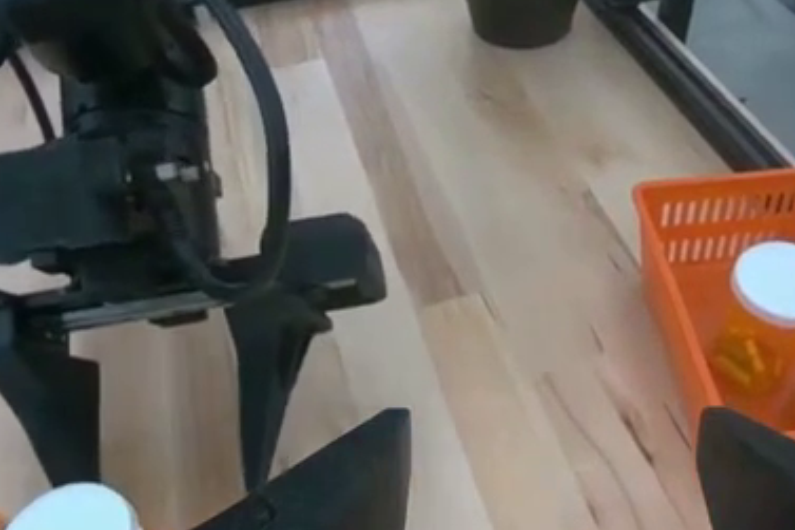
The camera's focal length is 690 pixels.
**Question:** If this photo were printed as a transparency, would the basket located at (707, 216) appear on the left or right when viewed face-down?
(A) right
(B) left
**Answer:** (B) left

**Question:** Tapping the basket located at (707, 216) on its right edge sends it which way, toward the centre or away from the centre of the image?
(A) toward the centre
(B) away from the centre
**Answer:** (A) toward the centre

